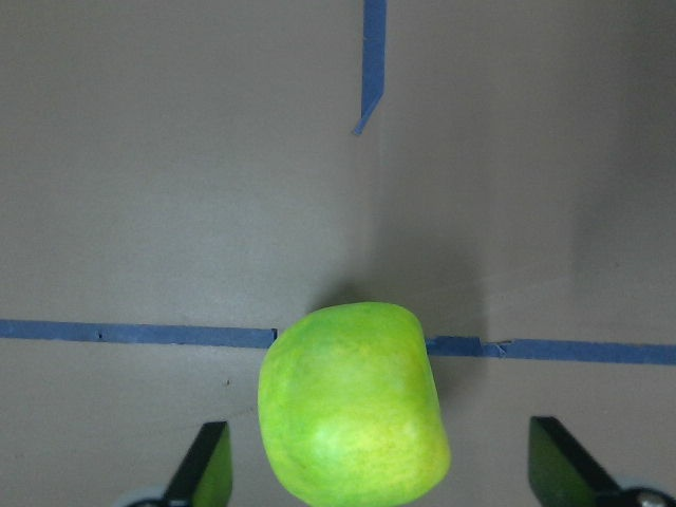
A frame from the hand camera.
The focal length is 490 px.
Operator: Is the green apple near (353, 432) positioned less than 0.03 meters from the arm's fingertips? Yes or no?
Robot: Yes
